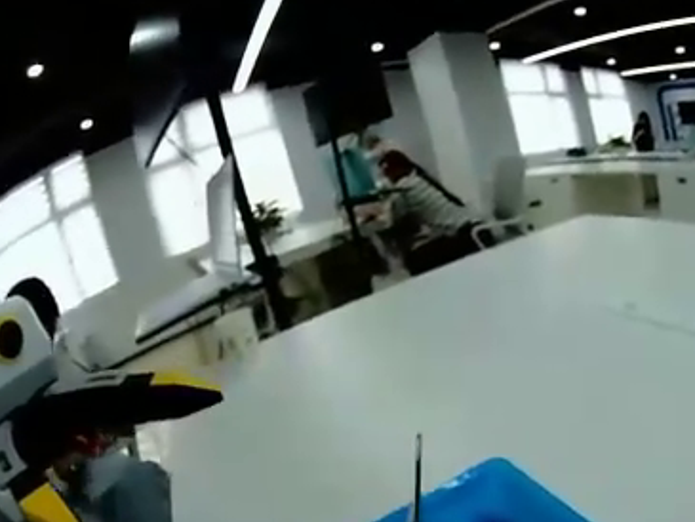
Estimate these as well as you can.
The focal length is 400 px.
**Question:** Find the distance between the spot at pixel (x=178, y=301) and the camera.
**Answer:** 83.8 centimeters

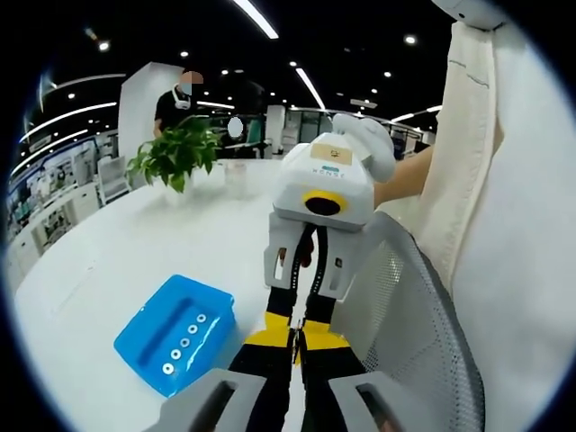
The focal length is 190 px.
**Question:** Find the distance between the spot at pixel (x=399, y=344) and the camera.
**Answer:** 18.0 centimeters

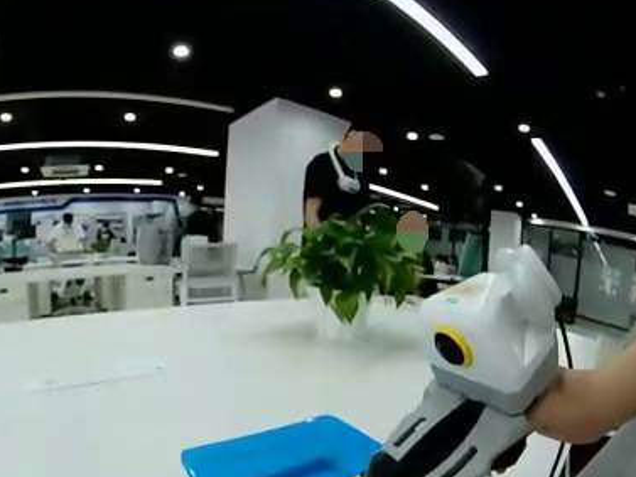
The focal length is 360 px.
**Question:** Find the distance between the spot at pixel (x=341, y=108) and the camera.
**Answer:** 383.7 centimeters

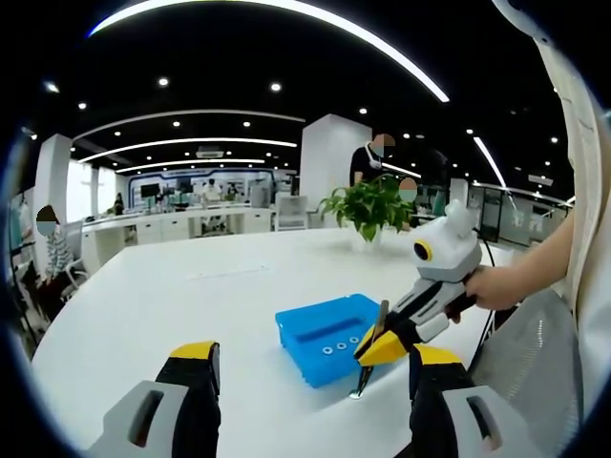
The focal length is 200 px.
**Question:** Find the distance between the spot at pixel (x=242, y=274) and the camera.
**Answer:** 55.7 centimeters

